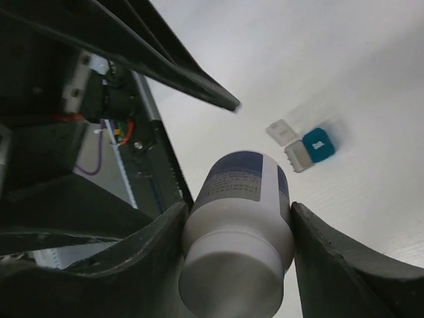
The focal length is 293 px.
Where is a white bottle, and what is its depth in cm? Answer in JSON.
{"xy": [235, 255], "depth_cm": 9.9}
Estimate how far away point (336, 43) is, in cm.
36.9
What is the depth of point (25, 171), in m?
0.155
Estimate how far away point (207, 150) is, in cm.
48.3
